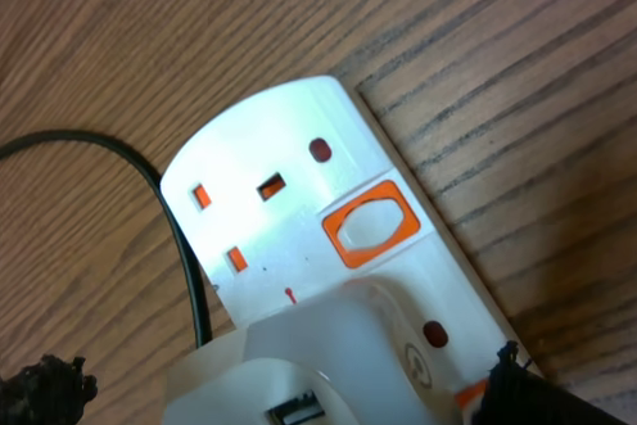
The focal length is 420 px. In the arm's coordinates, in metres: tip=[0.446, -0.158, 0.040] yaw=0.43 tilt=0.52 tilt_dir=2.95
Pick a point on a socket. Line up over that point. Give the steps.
Socket: at (290, 258)
Spot straight below the gripper: (285, 382)
Offset right in the picture ≈ -0.009 m
Offset up in the picture ≈ 0.024 m
Picture right, in the arm's axes = (cos(yaw), sin(yaw)) = (cos(0.43), sin(0.43)) = (0.909, 0.417)
Picture up, in the arm's axes = (-sin(yaw), cos(yaw)) = (-0.417, 0.909)
Move = offset right * picture right + offset up * picture up = -0.009 * (0.909, 0.417) + 0.024 * (-0.417, 0.909) = (-0.018, 0.018) m
New position = tip + move = (0.446, -0.158) + (-0.018, 0.018) = (0.428, -0.140) m
Distance to move = sqrt((-0.018)^2 + 0.018^2) = 0.025 m
Lined up before the move (within 0.02 m)? 0.025 >= 0.02, so no
